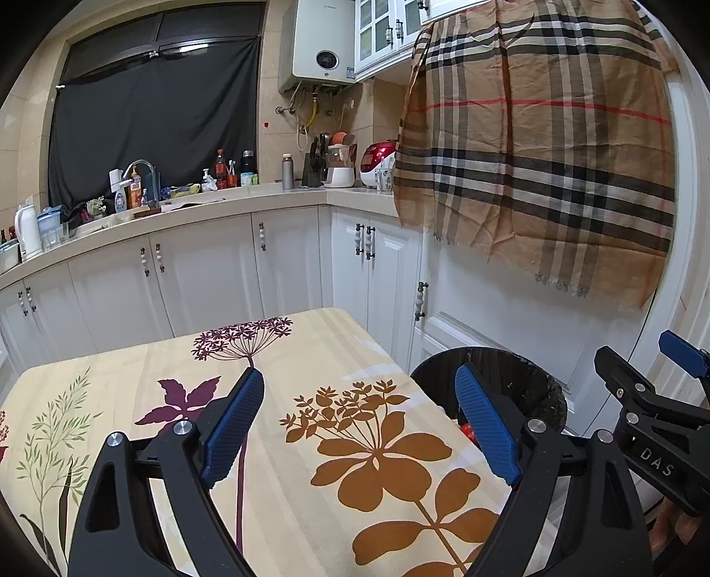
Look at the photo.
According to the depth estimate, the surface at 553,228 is 35 centimeters from the camera.
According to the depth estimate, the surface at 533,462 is 5 centimeters from the camera.
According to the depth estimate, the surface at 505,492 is 17 centimeters from the camera.
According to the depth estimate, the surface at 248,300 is 113 centimeters from the camera.
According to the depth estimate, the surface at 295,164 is 148 centimeters from the camera.
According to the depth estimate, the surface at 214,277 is 101 centimeters from the camera.
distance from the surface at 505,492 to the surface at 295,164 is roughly 171 centimeters
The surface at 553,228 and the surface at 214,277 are 113 centimeters apart.
